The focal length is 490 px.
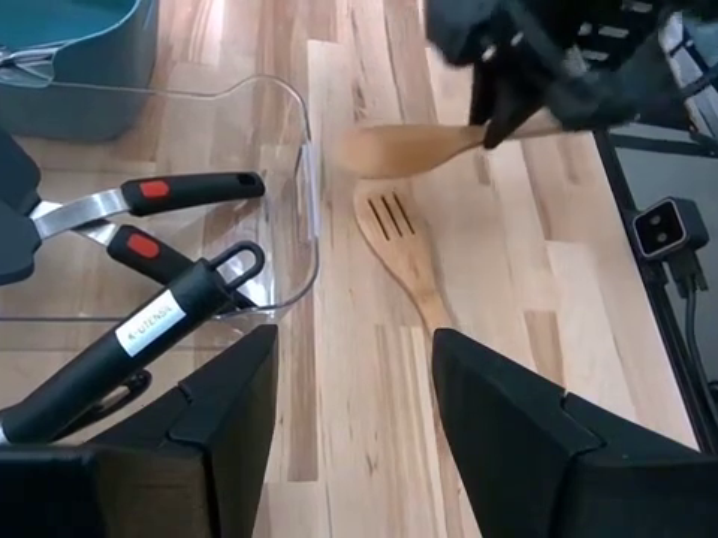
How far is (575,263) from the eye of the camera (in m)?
0.467

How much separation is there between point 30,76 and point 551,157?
0.498 meters

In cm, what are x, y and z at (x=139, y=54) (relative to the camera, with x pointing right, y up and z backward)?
(-16.5, 16.2, -35.1)

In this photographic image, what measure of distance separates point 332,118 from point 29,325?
0.311 m

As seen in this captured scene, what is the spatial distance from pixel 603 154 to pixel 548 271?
178mm

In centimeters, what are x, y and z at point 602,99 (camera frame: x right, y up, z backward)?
(14.9, 10.5, -31.3)

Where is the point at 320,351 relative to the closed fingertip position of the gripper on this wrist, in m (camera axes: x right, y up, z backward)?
(-0.029, -0.042, -0.253)

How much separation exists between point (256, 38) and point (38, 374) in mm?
371

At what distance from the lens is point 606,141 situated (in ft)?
1.820

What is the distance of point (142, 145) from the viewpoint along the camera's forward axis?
1.296ft

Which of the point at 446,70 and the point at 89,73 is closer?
the point at 89,73

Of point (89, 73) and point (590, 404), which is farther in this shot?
point (89, 73)

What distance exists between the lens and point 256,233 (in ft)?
1.277

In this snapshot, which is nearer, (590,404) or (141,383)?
(590,404)

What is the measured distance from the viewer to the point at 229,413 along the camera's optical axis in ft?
0.215

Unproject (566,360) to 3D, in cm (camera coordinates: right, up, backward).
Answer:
(17.1, -7.7, -41.9)

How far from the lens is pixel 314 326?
0.370m

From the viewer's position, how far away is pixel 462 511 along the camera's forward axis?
13.47 inches

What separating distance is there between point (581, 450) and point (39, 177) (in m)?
0.352

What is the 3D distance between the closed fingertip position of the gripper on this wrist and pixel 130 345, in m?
0.107

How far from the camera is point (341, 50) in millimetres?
507

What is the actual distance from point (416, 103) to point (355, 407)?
0.314 m

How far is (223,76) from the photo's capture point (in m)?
0.451

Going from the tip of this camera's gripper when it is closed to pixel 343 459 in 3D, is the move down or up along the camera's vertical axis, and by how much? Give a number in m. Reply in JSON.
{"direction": "down", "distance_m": 0.112}

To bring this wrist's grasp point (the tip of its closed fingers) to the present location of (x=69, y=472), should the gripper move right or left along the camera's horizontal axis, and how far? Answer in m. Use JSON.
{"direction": "left", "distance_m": 0.021}

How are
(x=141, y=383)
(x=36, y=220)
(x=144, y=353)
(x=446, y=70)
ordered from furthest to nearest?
(x=446, y=70) → (x=36, y=220) → (x=141, y=383) → (x=144, y=353)

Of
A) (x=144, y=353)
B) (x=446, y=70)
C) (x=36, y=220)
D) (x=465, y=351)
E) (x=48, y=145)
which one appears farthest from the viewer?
(x=446, y=70)
